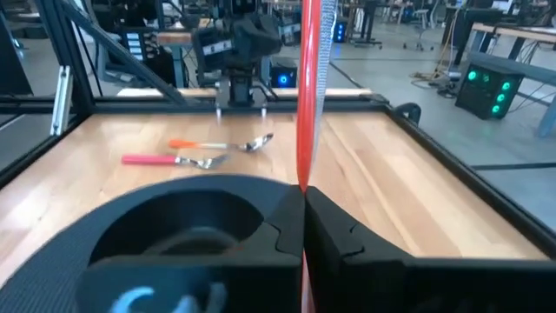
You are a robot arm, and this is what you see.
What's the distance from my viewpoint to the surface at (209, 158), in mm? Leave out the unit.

507

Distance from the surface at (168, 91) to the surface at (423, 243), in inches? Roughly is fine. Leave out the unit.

23

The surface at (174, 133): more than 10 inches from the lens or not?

Yes.

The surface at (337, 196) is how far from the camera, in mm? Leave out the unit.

430

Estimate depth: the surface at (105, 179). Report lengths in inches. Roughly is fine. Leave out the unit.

17

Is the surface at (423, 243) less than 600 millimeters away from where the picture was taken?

Yes.

